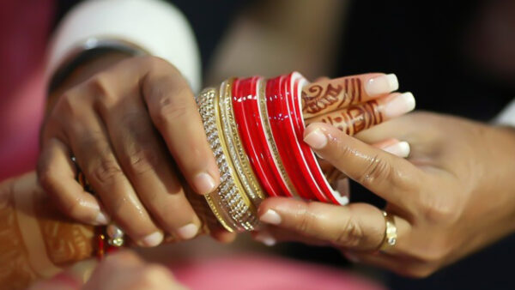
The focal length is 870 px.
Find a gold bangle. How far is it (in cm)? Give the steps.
Position in the image: (230, 183)
Edges: (204, 90), (239, 229)
Size in pixels = √((239 - 204)² + (229 - 90)²) = 143 px
True size ≈ 6.7 cm
Depth = focal length × true size / size in pixels = 870 × 6.7 / 143 = 40.8 cm
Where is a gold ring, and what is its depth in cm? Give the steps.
Position in the image: (389, 232)
Edges: (387, 248), (390, 214)
Size in pixels = √((390 - 387)² + (248 - 214)²) = 34 px
True size ≈ 1.7 cm
Depth = focal length × true size / size in pixels = 870 × 1.7 / 34 = 43.5 cm
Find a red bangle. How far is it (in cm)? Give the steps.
Position in the image: (308, 149)
Edges: (291, 74), (330, 201)
Size in pixels = √((330 - 291)² + (201 - 74)²) = 133 px
True size ≈ 6.1 cm
Depth = focal length × true size / size in pixels = 870 × 6.1 / 133 = 39.9 cm
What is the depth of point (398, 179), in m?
0.41
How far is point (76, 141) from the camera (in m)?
0.42
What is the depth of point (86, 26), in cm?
55.6
